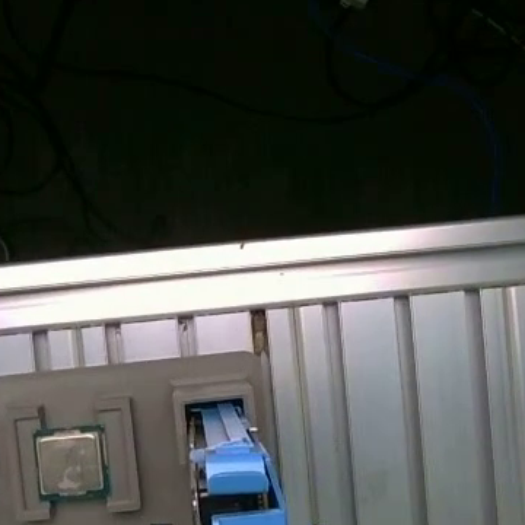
- Would a rightward swipe starting at the processor, as seen by the camera, head toward the disk?
A: yes B: no
- A
- In image pixels, stepping by dx = x of the processor minus x of the disk moves you which way, right or left?
A: right B: left
- B
- If the two objects were actually the same size, which would look bigger in the image, the processor or the disk?
A: the disk B: the processor
- A
